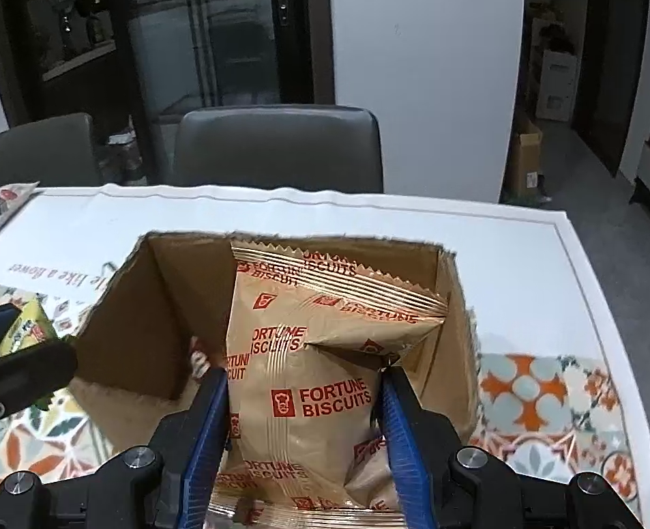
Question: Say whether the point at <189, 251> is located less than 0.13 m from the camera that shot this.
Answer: No.

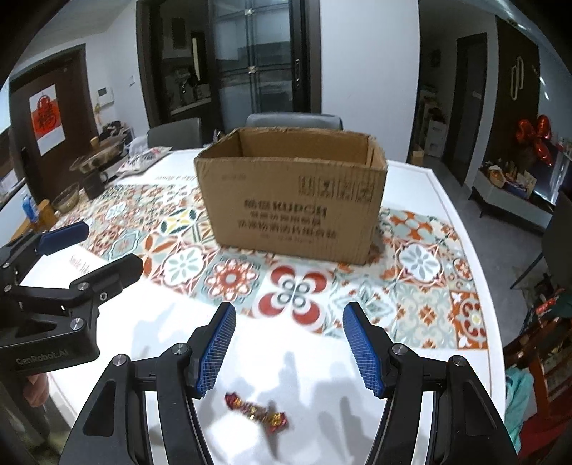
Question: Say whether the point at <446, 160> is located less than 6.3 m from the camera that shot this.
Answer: Yes.

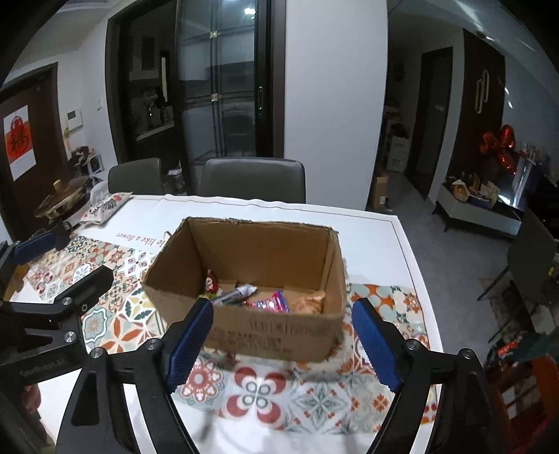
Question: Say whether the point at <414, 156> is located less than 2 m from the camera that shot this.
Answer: No.

